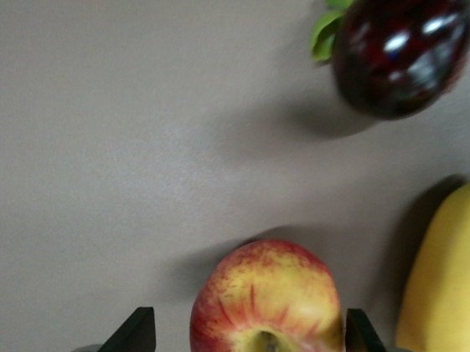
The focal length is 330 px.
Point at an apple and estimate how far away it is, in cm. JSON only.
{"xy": [266, 318], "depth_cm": 12.8}
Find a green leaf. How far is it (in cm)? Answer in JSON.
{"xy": [324, 29], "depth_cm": 14.2}
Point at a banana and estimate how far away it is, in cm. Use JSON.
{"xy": [467, 251], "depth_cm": 15.2}
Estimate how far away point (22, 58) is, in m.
0.179
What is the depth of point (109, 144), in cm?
18.5
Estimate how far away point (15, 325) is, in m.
0.208
